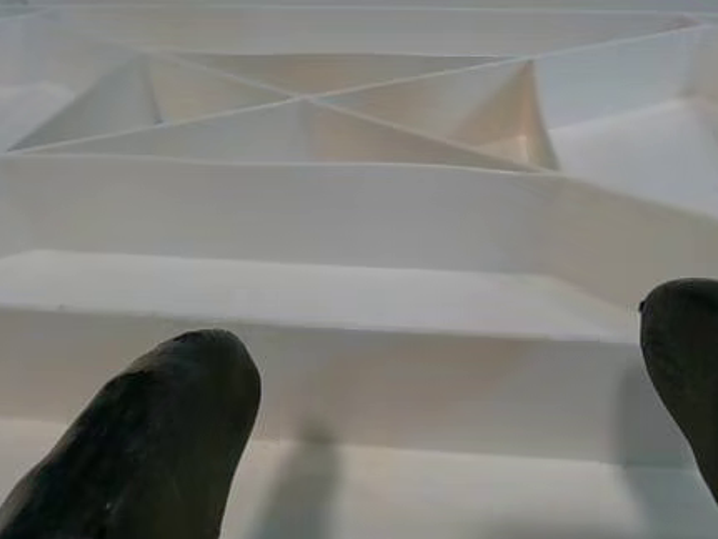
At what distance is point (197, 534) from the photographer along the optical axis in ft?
0.269

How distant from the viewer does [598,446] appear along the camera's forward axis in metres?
0.140

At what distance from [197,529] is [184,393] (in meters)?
0.016

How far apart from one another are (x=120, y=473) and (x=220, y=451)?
2.6cm

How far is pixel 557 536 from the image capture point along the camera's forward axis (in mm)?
125

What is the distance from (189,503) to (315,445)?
2.95 inches

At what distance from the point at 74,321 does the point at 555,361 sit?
101 millimetres

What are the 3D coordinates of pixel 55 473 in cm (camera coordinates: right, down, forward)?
(-2.9, 1.9, 6.6)

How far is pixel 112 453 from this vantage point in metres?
0.067

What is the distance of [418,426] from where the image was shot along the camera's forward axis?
0.485 feet

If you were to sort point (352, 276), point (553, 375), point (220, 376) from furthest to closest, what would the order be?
point (352, 276) → point (553, 375) → point (220, 376)

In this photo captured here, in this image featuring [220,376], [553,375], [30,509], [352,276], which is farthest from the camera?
[352,276]

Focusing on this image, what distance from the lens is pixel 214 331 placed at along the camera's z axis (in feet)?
0.335

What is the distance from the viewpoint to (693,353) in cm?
8.8

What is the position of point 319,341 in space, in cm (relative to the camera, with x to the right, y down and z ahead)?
(-0.8, 1.5, 14.0)

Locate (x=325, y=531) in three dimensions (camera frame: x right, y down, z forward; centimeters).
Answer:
(-0.6, 5.1, 13.1)

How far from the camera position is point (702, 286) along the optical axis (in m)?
0.090

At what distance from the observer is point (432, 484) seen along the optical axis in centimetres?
14.0

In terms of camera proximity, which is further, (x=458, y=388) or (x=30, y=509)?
(x=458, y=388)

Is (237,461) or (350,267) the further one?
(350,267)

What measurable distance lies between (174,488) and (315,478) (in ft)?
0.239

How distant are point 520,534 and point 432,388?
0.033m
